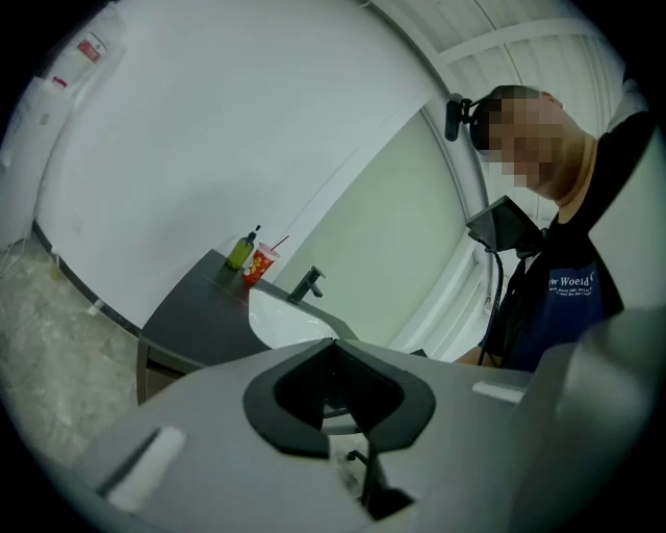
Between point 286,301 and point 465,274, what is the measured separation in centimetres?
273.7

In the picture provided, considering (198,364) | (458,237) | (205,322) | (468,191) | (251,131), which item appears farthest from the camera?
(458,237)

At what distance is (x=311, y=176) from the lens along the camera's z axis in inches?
24.95

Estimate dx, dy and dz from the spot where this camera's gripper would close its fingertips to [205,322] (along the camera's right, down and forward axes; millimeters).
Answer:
(-238, 53, 125)

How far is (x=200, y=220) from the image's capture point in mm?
506

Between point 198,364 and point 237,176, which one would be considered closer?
point 198,364

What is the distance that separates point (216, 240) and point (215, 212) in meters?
0.114

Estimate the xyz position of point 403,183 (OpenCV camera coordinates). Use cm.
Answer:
(52.6, -58.6, 100.8)

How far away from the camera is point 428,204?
3.896 ft

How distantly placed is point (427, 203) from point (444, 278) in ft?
3.004

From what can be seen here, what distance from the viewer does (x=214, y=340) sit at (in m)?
0.217

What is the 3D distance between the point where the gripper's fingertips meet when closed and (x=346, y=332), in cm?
71.7

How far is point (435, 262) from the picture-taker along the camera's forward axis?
149.2 centimetres

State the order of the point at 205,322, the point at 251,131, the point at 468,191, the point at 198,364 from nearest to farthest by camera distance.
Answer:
the point at 198,364 → the point at 205,322 → the point at 251,131 → the point at 468,191

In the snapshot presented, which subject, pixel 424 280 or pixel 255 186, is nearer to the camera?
pixel 255 186

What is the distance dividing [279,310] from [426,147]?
1.567 m

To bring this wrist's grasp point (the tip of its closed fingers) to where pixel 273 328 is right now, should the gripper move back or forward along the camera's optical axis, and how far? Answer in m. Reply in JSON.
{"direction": "forward", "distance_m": 0.283}

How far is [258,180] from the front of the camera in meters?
0.555

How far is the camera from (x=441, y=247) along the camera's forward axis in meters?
1.466

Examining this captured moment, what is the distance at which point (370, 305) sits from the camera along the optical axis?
124.2cm

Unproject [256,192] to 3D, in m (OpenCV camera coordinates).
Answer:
(-0.298, -0.292, 0.566)

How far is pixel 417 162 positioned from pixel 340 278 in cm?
108.1

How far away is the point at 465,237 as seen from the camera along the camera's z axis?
5.161 ft

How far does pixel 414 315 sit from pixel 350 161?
164.9cm

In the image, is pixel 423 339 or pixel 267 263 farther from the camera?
pixel 423 339

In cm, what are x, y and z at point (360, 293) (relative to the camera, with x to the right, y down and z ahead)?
(22.2, 21.4, 114.4)

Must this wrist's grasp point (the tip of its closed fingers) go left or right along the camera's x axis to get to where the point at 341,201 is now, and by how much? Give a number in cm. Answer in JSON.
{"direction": "right", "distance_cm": 5.6}
